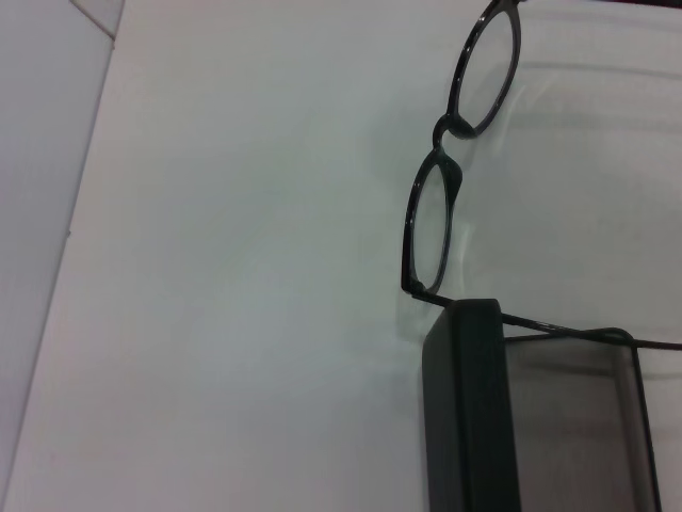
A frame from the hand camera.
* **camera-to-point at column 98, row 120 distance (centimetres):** 41.7
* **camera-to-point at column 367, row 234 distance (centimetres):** 32.0
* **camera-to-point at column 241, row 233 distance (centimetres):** 35.0
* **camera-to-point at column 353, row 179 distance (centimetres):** 33.4
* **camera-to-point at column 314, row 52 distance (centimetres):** 37.0
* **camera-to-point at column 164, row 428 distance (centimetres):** 32.9
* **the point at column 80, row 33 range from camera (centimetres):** 40.8
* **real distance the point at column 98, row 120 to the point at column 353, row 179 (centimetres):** 18.7
